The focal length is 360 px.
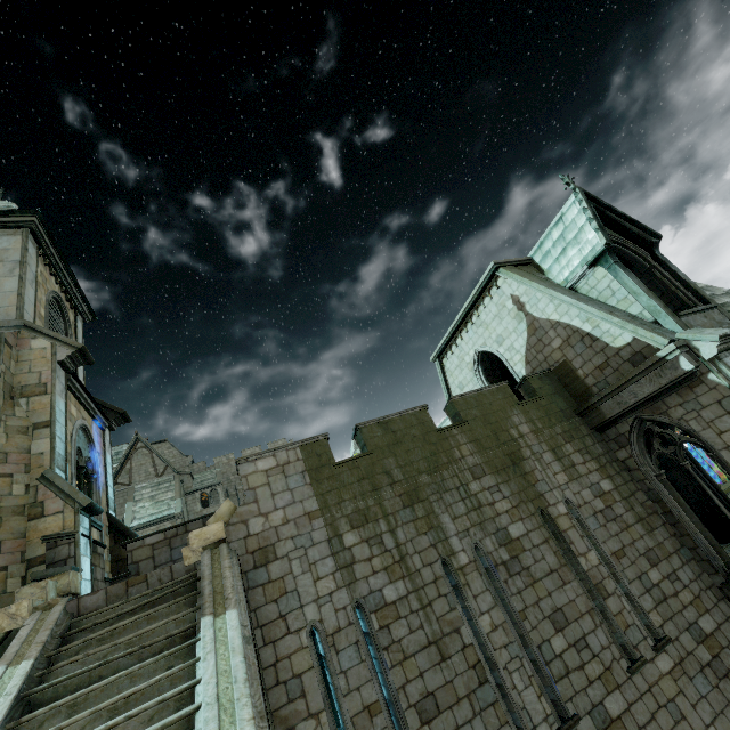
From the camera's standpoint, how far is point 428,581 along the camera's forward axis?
8.21 metres

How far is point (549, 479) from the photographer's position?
34.3 feet

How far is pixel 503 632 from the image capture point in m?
7.98

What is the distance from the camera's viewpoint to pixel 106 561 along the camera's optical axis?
1115cm

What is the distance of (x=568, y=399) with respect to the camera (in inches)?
488

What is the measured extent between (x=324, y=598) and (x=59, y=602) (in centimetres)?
483

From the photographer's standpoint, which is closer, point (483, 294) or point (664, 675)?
point (664, 675)

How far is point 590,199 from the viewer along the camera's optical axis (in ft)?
41.6

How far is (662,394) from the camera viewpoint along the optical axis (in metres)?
9.95

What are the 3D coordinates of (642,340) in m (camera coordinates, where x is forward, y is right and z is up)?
(10.08, 7.67, 0.68)

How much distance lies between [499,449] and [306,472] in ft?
18.4

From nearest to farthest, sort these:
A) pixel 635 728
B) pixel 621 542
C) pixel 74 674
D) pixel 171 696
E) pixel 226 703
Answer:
pixel 226 703 < pixel 171 696 < pixel 74 674 < pixel 635 728 < pixel 621 542

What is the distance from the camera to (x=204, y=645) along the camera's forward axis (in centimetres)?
510

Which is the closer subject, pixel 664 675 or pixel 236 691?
pixel 236 691

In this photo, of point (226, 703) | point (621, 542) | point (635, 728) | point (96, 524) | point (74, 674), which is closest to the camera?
point (226, 703)

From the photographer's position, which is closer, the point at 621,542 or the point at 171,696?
the point at 171,696

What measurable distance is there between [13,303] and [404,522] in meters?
13.2

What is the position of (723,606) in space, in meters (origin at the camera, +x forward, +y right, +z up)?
(9.45, 9.28, -6.24)

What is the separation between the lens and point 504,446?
10.7m

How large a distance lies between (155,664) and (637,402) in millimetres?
12328

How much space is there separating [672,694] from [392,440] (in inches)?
319

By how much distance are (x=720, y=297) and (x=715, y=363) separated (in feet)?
18.6

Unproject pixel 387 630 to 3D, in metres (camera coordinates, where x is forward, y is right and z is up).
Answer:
(7.52, 0.46, -5.47)
